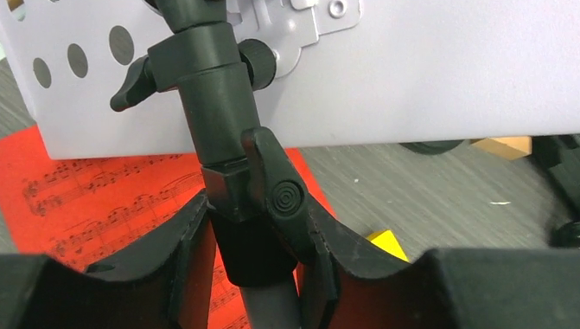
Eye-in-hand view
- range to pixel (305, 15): 5.2 in
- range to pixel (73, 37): 7.8 in
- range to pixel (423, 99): 5.1 in
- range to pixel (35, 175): 10.2 in
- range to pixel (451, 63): 4.8 in
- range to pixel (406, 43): 4.9 in
